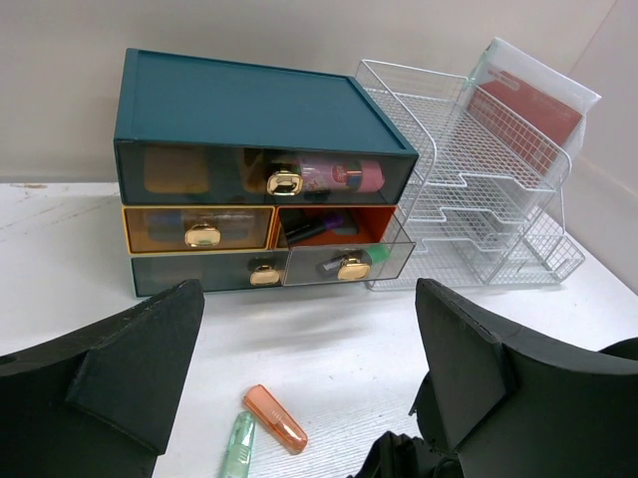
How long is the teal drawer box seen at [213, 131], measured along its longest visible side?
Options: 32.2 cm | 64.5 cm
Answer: 32.2 cm
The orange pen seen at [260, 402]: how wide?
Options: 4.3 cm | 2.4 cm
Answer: 2.4 cm
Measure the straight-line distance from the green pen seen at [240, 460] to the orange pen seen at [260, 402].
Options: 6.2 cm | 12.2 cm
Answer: 6.2 cm
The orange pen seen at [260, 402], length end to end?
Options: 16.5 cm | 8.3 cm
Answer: 8.3 cm
